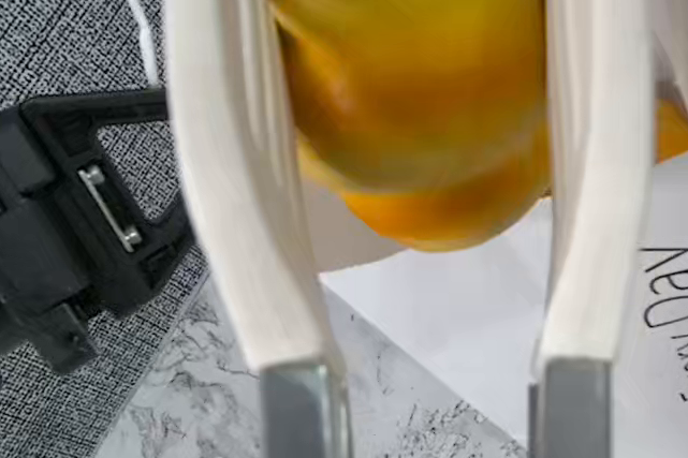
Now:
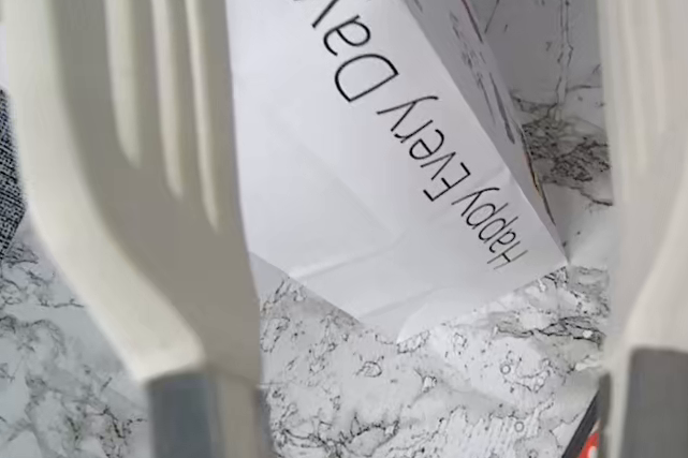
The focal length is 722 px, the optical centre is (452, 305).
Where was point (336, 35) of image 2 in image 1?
[666, 279]
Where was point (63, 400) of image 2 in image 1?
out of view
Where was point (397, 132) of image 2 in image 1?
[682, 350]
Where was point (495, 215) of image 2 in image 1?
out of view
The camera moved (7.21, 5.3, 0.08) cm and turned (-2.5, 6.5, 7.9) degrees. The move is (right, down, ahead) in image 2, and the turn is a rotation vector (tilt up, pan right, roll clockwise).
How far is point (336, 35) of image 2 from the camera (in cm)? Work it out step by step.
Same point in image 1: (666, 279)
Lens distortion: small, but non-square pixels can throw off triangulation
Depth: about 21.9 cm
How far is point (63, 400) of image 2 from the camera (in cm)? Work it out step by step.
Same point in image 1: out of view, so can't triangulate
Depth: about 51.7 cm
